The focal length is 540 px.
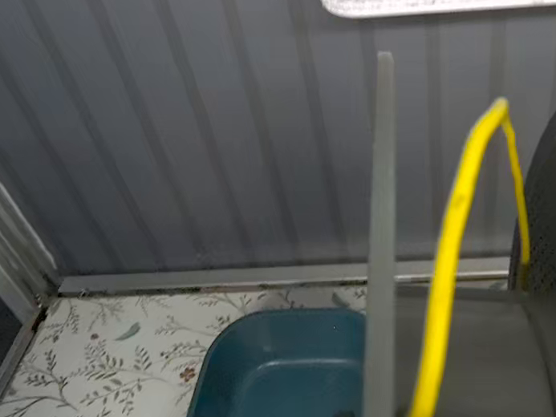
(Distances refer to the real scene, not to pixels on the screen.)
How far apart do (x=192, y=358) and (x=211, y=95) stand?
25.3 cm

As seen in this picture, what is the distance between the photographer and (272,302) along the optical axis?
0.619m

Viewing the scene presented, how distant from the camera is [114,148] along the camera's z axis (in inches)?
23.30

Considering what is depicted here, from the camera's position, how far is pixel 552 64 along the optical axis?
435 mm

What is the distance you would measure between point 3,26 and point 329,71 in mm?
288

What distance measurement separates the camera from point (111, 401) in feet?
1.938

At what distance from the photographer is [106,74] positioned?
0.528 meters

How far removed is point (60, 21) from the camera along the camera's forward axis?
496mm

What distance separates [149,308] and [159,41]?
0.956 ft

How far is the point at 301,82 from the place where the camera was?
0.494 m

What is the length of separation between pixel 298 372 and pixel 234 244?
0.176 meters

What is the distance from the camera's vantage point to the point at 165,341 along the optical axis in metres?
0.620

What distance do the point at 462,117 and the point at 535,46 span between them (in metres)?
0.092

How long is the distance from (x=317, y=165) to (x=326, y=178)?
0.061ft

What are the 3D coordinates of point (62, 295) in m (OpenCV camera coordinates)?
(-0.252, 0.092, 0.735)

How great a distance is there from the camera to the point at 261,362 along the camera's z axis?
1.831 feet

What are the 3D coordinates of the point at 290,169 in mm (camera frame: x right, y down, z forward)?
(17, -40, 571)

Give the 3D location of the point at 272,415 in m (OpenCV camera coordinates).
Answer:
(0.001, 0.174, 0.531)
